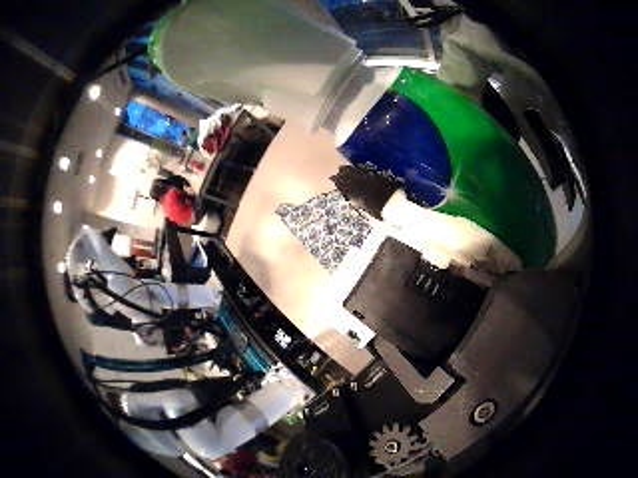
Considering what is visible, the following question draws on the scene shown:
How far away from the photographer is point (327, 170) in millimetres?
435

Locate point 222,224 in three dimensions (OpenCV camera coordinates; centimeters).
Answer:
(-138.5, -16.2, 197.2)

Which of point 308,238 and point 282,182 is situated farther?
point 282,182

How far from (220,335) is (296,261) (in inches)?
17.90

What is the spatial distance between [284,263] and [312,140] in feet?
1.447

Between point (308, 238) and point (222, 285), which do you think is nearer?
point (308, 238)

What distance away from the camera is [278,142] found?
23.59 inches

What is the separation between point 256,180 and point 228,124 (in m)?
1.264

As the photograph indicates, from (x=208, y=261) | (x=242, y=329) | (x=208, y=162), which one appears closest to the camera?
(x=242, y=329)

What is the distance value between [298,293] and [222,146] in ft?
4.857

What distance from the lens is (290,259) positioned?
447 millimetres

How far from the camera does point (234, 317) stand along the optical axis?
1.489 ft

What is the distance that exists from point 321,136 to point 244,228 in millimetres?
468

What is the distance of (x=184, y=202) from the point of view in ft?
4.835

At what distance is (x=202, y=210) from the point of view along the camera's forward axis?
1713 millimetres

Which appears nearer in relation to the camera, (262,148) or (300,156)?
(300,156)

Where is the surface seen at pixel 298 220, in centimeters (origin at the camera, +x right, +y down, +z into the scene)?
(-5.5, -4.2, 41.5)

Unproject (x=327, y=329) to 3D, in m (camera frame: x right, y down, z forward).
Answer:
(0.025, 0.241, 0.348)

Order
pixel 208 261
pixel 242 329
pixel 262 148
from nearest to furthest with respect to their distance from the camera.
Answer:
pixel 242 329, pixel 208 261, pixel 262 148

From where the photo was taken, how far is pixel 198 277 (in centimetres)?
66.0

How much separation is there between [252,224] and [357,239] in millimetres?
434

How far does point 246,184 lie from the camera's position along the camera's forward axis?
6.086 ft

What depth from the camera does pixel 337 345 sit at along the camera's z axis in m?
0.326
